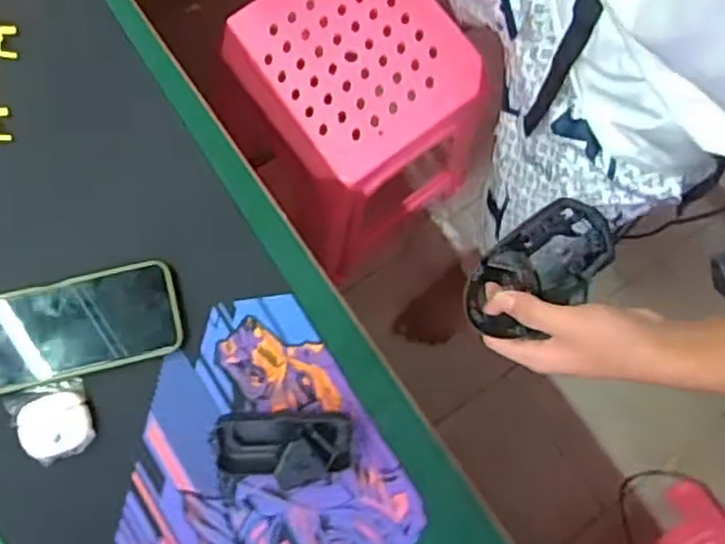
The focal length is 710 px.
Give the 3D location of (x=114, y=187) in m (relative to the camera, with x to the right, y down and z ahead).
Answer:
(-0.275, -0.094, 0.771)

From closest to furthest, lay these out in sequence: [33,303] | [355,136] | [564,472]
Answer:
[33,303] < [355,136] < [564,472]

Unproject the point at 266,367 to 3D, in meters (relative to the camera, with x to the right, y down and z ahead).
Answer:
(-0.082, 0.080, 0.603)

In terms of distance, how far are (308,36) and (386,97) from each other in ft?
0.445

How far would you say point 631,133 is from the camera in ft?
2.059

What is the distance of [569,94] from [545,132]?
67mm

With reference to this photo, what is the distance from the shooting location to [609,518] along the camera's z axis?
1.333 m

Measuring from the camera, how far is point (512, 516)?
1292 mm

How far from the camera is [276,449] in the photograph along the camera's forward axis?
23.12 inches

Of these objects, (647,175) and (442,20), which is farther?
(442,20)

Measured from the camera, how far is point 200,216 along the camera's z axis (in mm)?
816

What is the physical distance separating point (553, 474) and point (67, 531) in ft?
3.171

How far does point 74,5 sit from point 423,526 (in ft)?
1.991

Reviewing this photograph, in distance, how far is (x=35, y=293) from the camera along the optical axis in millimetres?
581

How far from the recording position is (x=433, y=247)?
1.407 meters

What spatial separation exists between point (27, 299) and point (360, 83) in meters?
0.531

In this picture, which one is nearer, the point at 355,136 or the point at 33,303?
the point at 33,303

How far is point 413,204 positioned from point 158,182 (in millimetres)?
534

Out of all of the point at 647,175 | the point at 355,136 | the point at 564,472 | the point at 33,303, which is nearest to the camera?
the point at 33,303

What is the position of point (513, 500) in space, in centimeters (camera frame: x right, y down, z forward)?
(26.7, 40.3, 131.1)

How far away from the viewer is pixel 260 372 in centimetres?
60.1

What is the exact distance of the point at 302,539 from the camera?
0.582 m

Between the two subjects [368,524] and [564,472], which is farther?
[564,472]
